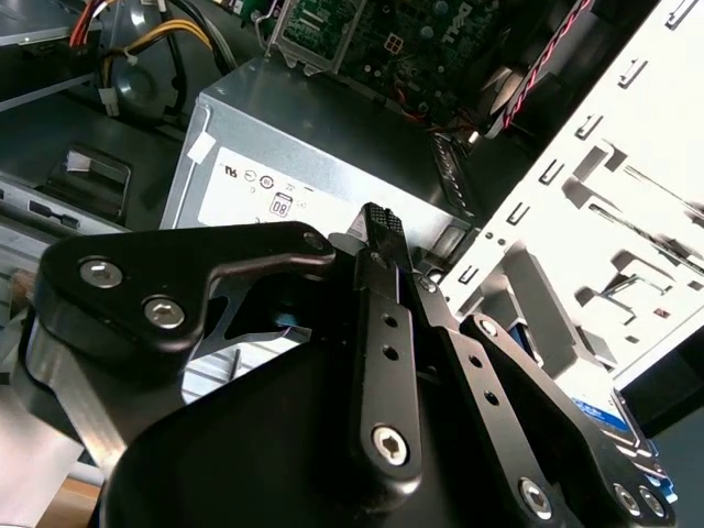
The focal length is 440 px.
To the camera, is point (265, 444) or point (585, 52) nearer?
point (265, 444)

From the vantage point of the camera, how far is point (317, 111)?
9.37 inches

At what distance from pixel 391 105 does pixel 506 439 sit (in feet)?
0.922

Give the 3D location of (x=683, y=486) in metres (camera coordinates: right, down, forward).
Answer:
(1.231, 0.832, 1.595)

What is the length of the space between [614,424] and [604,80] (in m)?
0.294

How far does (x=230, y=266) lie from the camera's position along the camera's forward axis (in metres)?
0.091

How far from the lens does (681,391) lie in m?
1.610

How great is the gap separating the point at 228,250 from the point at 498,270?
13.96 inches

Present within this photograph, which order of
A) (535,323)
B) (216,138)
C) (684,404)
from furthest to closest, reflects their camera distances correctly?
(684,404) > (535,323) > (216,138)

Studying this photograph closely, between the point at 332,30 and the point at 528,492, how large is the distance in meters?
0.289

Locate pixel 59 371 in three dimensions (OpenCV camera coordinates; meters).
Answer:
(-0.047, 0.018, 0.070)

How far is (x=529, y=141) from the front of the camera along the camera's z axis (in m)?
0.188

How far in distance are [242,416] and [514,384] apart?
2.64 inches

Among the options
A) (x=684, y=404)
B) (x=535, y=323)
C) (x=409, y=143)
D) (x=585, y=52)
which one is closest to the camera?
(x=585, y=52)

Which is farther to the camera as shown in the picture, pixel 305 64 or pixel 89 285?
pixel 305 64

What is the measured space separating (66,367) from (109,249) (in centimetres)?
2.2

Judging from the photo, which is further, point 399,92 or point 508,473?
point 399,92

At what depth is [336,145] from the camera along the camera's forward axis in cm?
21.1

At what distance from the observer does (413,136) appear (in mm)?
291

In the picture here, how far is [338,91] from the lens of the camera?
0.949 feet

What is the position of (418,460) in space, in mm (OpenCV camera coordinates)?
(10, 29, 64)

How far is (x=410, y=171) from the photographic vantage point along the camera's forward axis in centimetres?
23.4

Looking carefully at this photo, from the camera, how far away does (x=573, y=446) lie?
0.293ft
